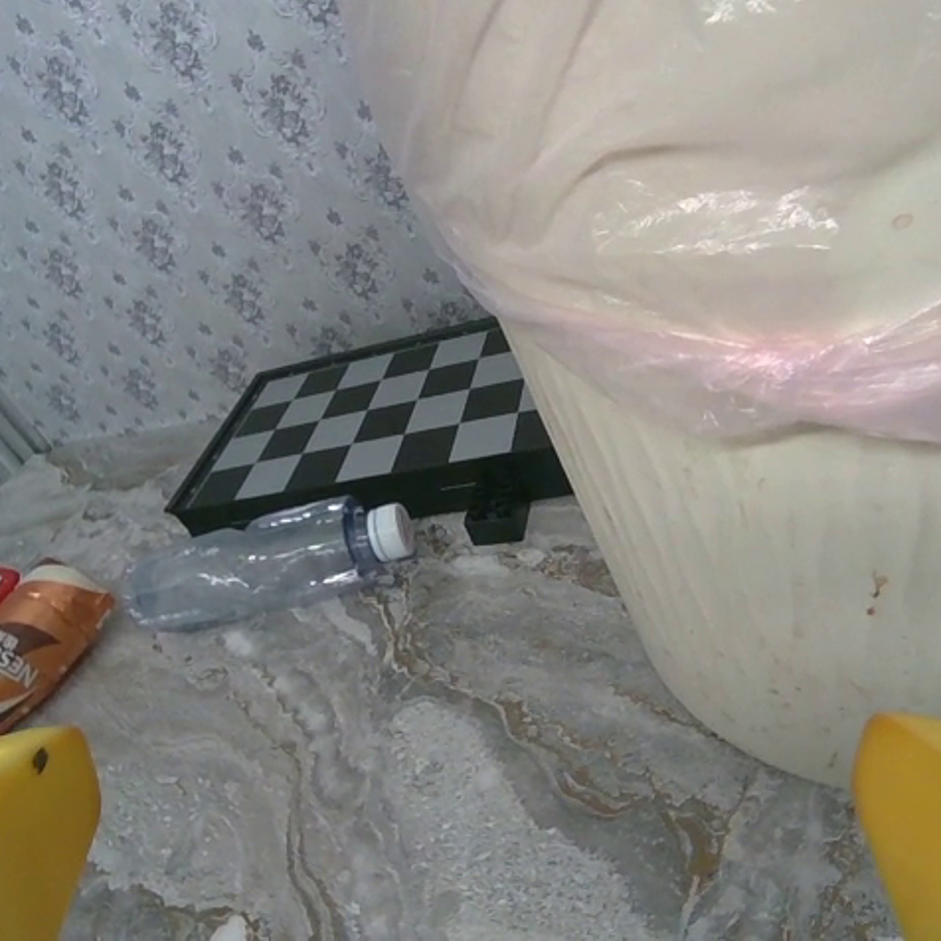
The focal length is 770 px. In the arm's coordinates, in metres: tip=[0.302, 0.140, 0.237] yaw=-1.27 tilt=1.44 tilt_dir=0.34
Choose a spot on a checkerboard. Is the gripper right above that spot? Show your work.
Checkerboard: pixel (396, 418)
Going straight down, the gripper lands: below the picture
Gap right in the picture: about -0.108 m
Gap up in the picture: about 0.406 m
Picture right, in the arm's axes = (cos(yaw), sin(yaw)) = (cos(-1.27), sin(-1.27)) = (0.296, -0.955)
Picture up, in the arm's axes = (-sin(yaw), cos(yaw)) = (0.955, 0.296)
Move = gap right * picture right + gap up * picture up = -0.108 * (0.296, -0.955) + 0.406 * (0.955, 0.296) = (0.356, 0.223) m
Goal = tip + move = (0.302, 0.140) + (0.356, 0.223) = (0.658, 0.363) m
Distance to move = sqrt(0.356^2 + 0.223^2) = 0.420 m
Lined up (within 0.02 m)? 0.420 >= 0.02, so no
